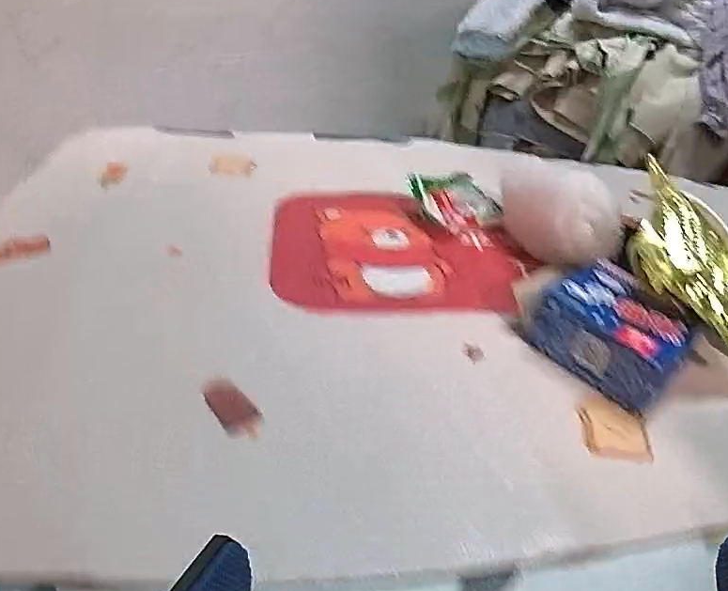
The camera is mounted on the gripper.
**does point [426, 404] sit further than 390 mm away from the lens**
no

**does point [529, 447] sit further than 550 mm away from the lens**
no

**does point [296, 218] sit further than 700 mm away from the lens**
no

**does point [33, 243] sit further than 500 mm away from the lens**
no

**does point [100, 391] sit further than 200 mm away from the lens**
yes

